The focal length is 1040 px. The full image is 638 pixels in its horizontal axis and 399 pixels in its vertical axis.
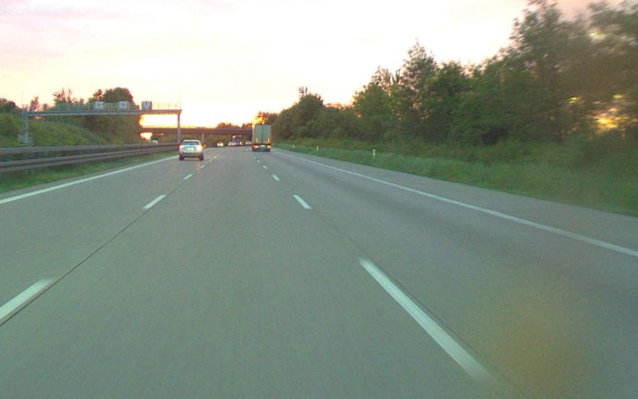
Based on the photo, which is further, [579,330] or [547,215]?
[547,215]

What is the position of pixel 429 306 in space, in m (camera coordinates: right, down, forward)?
(1.03, 0.95, 9.89)

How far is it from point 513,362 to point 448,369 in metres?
0.60

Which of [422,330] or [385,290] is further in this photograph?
[385,290]

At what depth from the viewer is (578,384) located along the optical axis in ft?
22.4

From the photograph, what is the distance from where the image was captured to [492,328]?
28.6 ft

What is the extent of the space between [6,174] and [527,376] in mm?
29033

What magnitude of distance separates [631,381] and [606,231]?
11.6 m

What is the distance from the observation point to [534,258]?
46.1ft

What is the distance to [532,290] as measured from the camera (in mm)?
11106

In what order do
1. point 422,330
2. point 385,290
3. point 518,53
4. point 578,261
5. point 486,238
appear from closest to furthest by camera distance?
point 422,330 → point 385,290 → point 578,261 → point 486,238 → point 518,53

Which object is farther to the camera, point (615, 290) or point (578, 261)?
point (578, 261)

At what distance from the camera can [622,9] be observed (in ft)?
157

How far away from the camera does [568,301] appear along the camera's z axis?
1023 centimetres

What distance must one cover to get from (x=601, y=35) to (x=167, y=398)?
43.8 meters

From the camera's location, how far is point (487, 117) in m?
64.2

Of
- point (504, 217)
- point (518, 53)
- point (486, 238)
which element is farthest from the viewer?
point (518, 53)

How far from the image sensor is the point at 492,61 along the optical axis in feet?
235

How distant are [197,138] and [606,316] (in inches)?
2688

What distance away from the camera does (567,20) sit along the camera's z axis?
178 feet

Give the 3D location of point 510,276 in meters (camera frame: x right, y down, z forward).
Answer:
(2.21, 0.83, 12.17)

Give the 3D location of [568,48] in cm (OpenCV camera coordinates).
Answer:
(1262, -732, 5289)

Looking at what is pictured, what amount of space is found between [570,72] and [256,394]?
45.2 m
